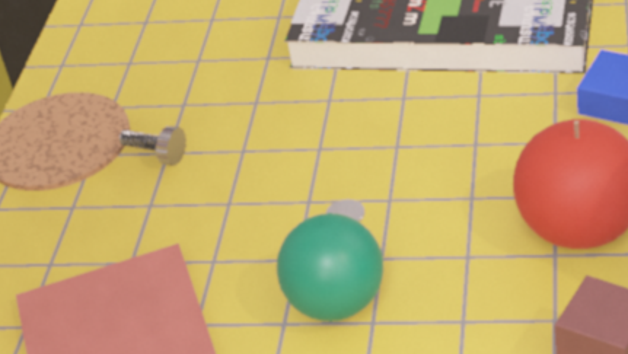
pixel (228, 324) depth estimate (mm): 766
Distance (the block at (605, 335), the book at (448, 3)) (mm): 323
extra camera distance the book at (448, 3) compared to pixel (619, 299) (mm): 239
